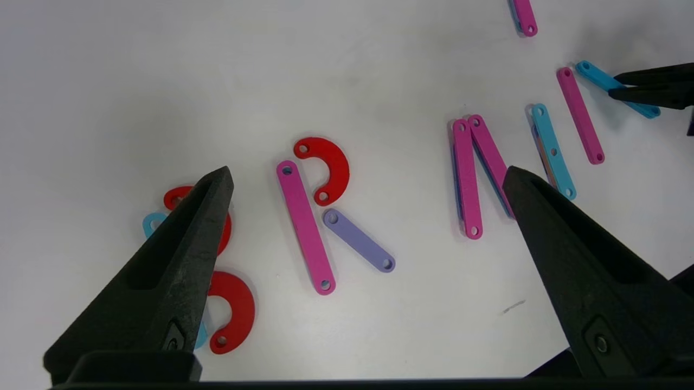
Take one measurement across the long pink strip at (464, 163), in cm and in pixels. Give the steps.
True size ≈ 13.1 cm
Endpoints: (459, 119), (474, 239)
Size in pixels = √((474 − 459)² + (239 − 119)²) = 121 px
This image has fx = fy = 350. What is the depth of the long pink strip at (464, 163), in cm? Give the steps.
Distance from the camera = focal length × true size ÷ size in pixels = 350 × 13.1 ÷ 121 = 37.9 cm
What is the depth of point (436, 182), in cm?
37.6
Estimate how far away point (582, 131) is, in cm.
42.7
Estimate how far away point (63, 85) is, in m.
0.30
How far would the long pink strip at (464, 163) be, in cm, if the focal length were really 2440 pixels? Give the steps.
Distance from the camera = focal length × true size ÷ size in pixels = 2440 × 13.1 ÷ 121 = 264.2 cm
